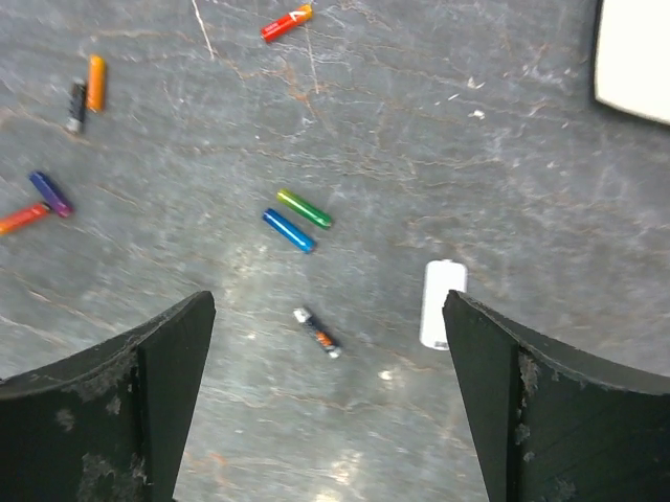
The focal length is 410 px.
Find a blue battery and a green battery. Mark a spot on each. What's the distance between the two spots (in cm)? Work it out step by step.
Blue battery: at (275, 220), depth ≈ 29.3 cm
Green battery: at (287, 198), depth ≈ 29.4 cm
Difference in the image plane ≈ 1.8 cm
Depth difference = 29.4 − 29.3 = 0.1 cm
Total distance = √(difference in the image plane² + depth difference²) = √(1.8² + 0.1²) = 1.8 cm
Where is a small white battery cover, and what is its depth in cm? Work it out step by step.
Pixel: (445, 274)
Opposite edges: (439, 349), (447, 260)
Size in the image = √((447 − 439)² + (349 − 260)²) = 89 px
Real size ≈ 6.2 cm
Distance = focal length × real size / size in the image = 410 × 6.2 / 89 = 28.6 cm
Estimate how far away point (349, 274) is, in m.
0.295
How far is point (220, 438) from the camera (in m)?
0.286
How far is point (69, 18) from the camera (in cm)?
33.3
